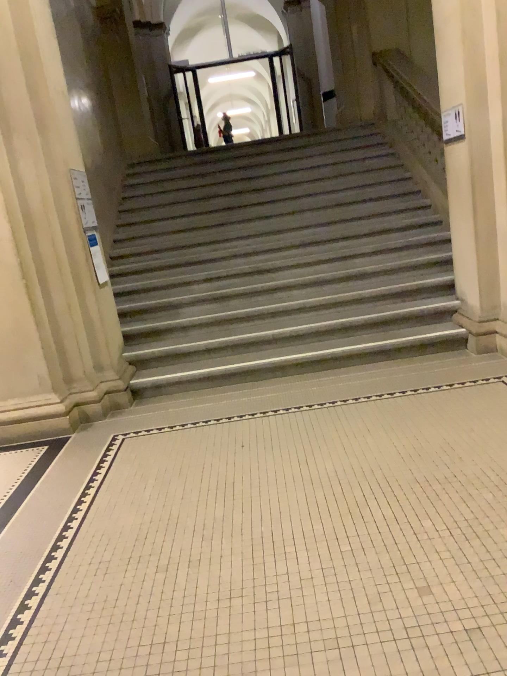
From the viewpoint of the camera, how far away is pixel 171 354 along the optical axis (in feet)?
15.5

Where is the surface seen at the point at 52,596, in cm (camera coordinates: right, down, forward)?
(-79, 105, 221)

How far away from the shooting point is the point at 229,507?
2.65 m

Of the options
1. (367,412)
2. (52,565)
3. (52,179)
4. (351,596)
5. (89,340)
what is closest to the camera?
(351,596)

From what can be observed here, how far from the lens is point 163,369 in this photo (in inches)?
180

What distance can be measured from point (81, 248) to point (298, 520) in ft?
8.93

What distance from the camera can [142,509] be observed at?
2.74 metres

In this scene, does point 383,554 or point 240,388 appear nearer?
point 383,554

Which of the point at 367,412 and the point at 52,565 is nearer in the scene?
the point at 52,565

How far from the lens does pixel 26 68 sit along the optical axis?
150 inches

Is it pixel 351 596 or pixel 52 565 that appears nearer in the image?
pixel 351 596

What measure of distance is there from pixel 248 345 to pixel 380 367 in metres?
1.12

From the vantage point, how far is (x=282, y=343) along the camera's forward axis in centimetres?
475

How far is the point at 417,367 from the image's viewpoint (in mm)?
4141

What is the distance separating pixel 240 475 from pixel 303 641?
120 cm

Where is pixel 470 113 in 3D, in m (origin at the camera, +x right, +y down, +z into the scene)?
(1.54, -1.54, 3.98)

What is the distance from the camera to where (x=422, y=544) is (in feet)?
7.11

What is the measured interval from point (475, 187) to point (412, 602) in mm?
3142

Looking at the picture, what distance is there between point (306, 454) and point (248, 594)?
1118mm

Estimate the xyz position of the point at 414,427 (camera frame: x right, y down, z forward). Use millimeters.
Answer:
(918, 550, 3180)

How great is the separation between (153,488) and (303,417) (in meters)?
1.11

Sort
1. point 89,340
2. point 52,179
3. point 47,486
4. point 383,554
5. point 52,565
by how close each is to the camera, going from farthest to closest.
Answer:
point 89,340 → point 52,179 → point 47,486 → point 52,565 → point 383,554

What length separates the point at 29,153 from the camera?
387 centimetres
